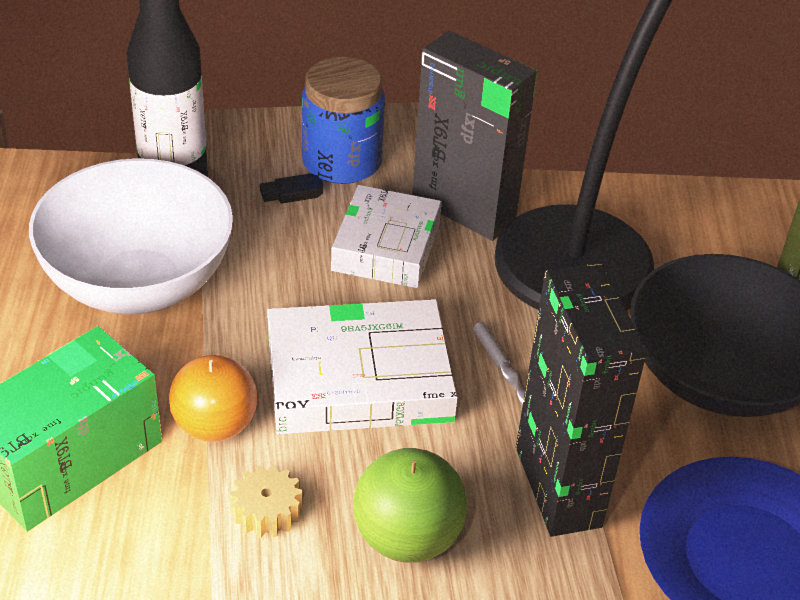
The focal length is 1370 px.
**I'm trying to figure out if the box located at (578,397) or the jar located at (343,120) is closer to the camera. Which?**
box

**dist the box located at (578,397) to the plug located at (292,188) (millimeters)?**
432

**Which sits in front relative to the camera, the point at (520,401) or the point at (231,152)?**
point at (520,401)

